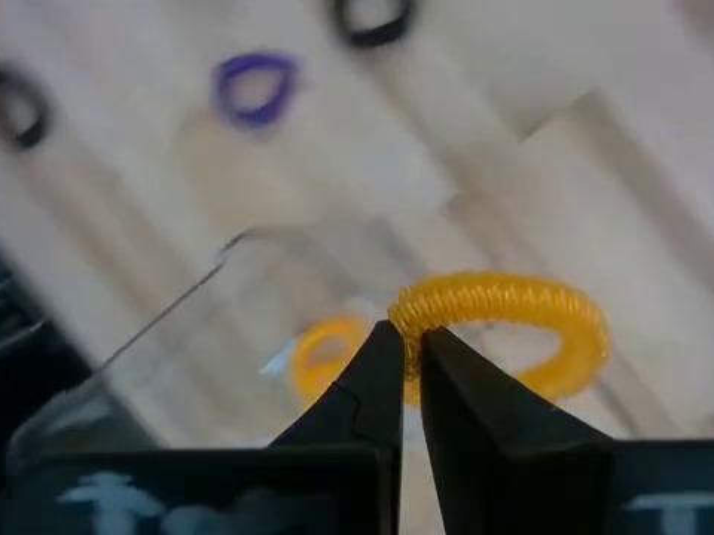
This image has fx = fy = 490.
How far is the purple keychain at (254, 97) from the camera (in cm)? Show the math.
Physical span ≈ 4.4 cm
Endpoints: (254, 52), (254, 128)
Span in the image = 128 - 52 = 76 px
Depth = focal length × physical span / span in the image = 490 × 4.4 / 76 = 28.4 cm
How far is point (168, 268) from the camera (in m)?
0.35
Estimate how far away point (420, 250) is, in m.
0.29
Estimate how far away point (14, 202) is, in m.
0.37
